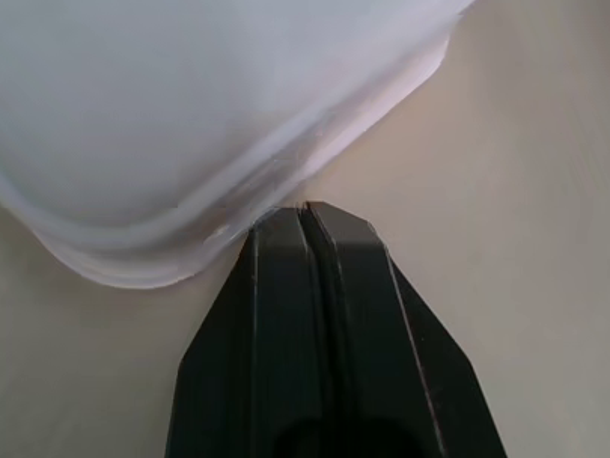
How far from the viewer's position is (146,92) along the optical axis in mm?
77

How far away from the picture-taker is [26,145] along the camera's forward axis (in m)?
0.07

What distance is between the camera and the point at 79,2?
3.18 inches

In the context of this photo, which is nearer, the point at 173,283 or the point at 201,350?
the point at 201,350

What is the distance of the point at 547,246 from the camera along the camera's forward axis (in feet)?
0.34

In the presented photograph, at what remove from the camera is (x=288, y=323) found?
63mm

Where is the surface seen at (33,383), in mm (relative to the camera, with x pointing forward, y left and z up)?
(87, 40, -23)

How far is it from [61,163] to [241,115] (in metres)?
0.02

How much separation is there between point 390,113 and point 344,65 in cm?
2.5

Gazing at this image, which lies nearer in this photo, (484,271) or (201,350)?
(201,350)

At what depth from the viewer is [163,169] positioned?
0.243 feet

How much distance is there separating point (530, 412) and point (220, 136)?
6.2 centimetres

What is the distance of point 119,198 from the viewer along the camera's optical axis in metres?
0.07

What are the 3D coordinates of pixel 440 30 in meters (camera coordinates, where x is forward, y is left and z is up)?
(0.093, -0.021, 0.031)

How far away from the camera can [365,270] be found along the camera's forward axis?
0.07m

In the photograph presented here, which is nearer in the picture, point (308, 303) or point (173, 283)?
point (308, 303)

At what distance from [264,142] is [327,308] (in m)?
0.02

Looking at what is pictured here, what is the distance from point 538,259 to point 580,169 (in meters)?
0.02

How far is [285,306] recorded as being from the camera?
2.57 inches

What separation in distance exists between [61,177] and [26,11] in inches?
1.05

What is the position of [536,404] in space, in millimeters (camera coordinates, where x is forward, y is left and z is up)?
(94, -35, -26)
